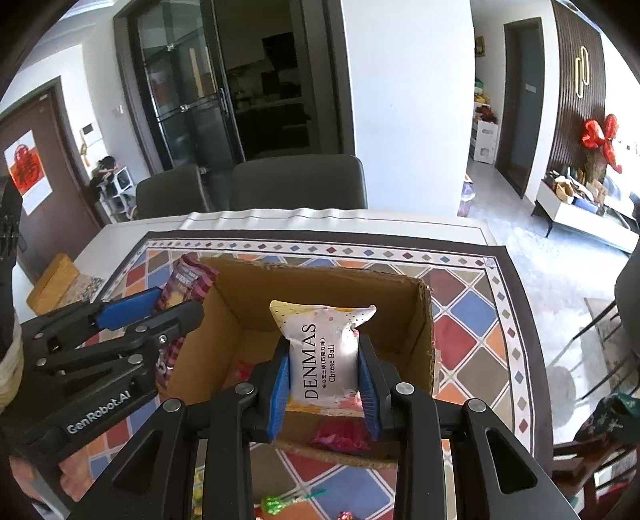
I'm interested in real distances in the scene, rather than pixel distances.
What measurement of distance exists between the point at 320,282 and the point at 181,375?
0.583 feet

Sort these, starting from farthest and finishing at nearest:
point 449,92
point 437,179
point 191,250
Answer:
1. point 437,179
2. point 449,92
3. point 191,250

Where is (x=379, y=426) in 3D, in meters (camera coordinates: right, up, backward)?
(0.017, -0.045, -0.063)

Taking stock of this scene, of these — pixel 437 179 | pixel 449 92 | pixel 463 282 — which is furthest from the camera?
pixel 437 179

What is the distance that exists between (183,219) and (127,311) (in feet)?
2.08

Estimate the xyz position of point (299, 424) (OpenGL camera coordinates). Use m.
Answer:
(-0.029, -0.173, -0.249)

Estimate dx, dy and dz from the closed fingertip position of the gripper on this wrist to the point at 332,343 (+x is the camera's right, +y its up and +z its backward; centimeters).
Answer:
(0.2, 0.9, 2.9)

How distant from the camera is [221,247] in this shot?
520 mm

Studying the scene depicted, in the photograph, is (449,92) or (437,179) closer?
(449,92)

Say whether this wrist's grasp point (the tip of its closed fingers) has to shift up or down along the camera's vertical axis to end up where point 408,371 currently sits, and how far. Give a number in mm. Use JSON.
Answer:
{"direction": "down", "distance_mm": 55}

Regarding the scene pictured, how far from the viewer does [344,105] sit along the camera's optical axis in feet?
3.19

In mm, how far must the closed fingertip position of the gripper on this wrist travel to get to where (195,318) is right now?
80

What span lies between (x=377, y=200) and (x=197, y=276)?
1.32 meters

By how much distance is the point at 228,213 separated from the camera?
0.62 meters

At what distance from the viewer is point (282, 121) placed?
2.76m

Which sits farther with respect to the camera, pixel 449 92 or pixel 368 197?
pixel 368 197

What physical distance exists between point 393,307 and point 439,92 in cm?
115.3

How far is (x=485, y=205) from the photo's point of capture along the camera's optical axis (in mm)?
1857

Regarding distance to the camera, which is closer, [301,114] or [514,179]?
[514,179]

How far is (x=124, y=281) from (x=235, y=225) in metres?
0.34

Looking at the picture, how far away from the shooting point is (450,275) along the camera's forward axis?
15.36 inches

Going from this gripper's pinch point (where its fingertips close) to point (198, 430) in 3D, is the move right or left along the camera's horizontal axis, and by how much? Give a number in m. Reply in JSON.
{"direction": "left", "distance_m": 0.040}

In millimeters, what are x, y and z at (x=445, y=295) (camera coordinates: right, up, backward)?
(196, -32, -362)

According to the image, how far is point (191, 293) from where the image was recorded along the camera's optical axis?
14.2 centimetres

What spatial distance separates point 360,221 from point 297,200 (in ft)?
0.58

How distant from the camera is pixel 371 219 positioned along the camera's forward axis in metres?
0.53

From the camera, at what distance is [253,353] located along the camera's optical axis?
31.8 centimetres
